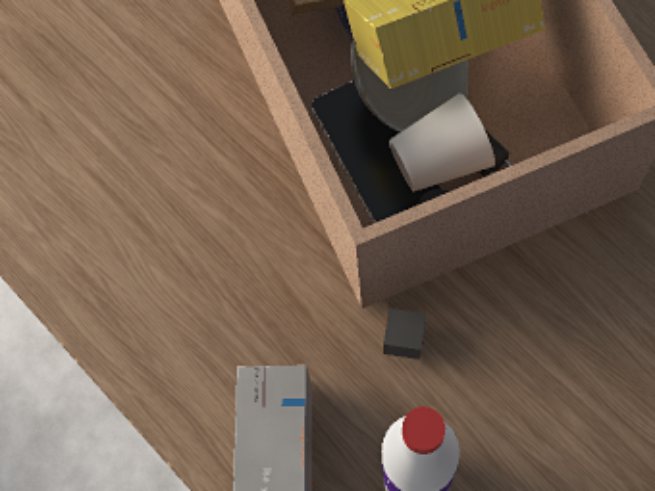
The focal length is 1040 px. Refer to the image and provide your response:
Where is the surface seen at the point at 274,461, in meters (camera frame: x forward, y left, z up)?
(0.876, 0.044, -0.180)

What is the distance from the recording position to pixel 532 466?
93.0 cm

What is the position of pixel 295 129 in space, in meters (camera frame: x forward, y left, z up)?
(0.915, 0.028, 0.102)

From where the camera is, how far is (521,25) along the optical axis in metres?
0.931

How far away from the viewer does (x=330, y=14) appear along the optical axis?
1.110 meters

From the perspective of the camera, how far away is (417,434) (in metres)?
0.717

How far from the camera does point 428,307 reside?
0.989m

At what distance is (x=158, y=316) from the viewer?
39.47 inches

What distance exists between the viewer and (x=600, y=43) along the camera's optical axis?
3.068 feet

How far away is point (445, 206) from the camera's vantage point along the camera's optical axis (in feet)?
2.761

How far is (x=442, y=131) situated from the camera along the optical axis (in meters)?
0.949
